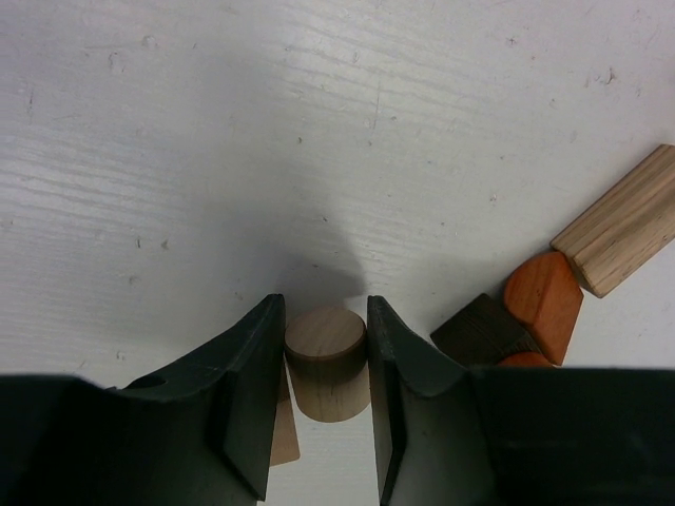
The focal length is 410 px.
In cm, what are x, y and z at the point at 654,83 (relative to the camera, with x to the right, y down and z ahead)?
(11.5, -6.4, 15.1)

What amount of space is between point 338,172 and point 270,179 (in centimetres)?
2.2

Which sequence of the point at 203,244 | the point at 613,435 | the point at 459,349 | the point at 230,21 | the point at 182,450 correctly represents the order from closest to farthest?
the point at 613,435 → the point at 182,450 → the point at 230,21 → the point at 203,244 → the point at 459,349

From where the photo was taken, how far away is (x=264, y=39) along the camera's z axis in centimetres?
11.6

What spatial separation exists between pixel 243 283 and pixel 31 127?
0.075 m

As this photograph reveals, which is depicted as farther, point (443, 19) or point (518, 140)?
point (518, 140)

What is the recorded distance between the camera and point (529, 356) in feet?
0.481

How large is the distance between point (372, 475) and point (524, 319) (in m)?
0.115

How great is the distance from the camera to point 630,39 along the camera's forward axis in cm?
14.2

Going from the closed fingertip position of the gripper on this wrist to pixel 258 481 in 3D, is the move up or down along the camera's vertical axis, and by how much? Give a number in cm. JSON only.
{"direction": "down", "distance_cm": 3.6}

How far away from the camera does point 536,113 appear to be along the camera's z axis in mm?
145

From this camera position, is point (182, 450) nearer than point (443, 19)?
Yes

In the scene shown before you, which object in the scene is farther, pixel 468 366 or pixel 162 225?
pixel 468 366

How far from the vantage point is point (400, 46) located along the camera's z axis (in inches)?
4.93

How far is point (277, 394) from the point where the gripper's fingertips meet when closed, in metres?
0.029

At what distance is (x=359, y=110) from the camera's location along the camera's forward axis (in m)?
0.130

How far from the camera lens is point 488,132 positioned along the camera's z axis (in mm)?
143

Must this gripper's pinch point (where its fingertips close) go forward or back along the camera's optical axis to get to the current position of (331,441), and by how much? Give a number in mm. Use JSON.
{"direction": "forward", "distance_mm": 40}

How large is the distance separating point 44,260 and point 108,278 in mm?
18

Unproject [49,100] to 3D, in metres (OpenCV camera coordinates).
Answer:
(-0.080, -0.042, 0.110)

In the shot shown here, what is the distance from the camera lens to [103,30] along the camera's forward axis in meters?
0.106

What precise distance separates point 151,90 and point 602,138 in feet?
0.520

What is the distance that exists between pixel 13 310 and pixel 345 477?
6.19 inches

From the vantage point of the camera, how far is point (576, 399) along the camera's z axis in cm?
3.1

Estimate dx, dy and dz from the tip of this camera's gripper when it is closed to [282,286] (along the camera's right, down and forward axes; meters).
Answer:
(-0.014, -0.014, 0.001)

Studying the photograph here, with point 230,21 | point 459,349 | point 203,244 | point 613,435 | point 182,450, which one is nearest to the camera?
point 613,435

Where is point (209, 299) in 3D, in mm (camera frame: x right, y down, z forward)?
(-48, 15, 145)
